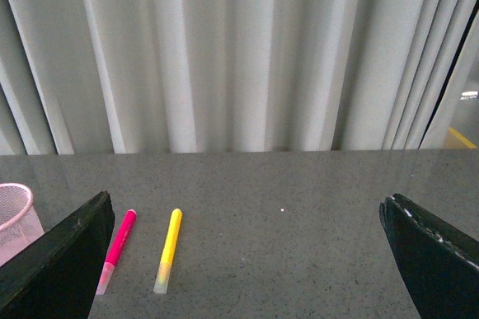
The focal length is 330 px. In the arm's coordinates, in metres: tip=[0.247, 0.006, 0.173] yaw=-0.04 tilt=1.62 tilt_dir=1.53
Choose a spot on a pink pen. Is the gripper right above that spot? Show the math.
Pink pen: pixel (113, 256)
Going straight down, the gripper lands: below the image
Gap right in the image ≈ -0.150 m
Gap up in the image ≈ 0.226 m
Image right, in the arm's axes = (cos(yaw), sin(yaw)) = (cos(-0.04), sin(-0.04)) = (0.999, -0.040)
Image up, in the arm's axes = (-sin(yaw), cos(yaw)) = (0.040, 0.999)
Move = gap right × image right + gap up × image up = -0.150 × (0.999, -0.040) + 0.226 × (0.040, 0.999) = (-0.141, 0.232) m
Target = tip + move = (0.247, 0.006) + (-0.141, 0.232) = (0.106, 0.238) m
Length of the move = √((-0.141)² + 0.232²) = 0.271 m
Lined up (within 0.02 m)? 0.271 ≥ 0.02, so no
